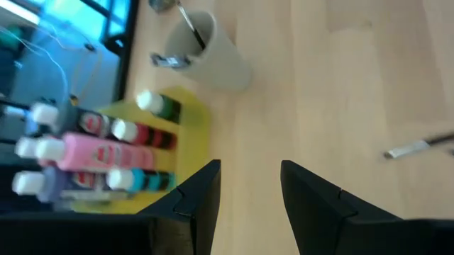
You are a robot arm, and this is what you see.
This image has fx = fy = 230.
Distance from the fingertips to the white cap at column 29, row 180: 32.8 cm.
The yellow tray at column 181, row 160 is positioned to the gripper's left.
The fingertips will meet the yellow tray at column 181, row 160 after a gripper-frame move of 7.1 cm left, 8.2 cm down and 16.6 cm forward.
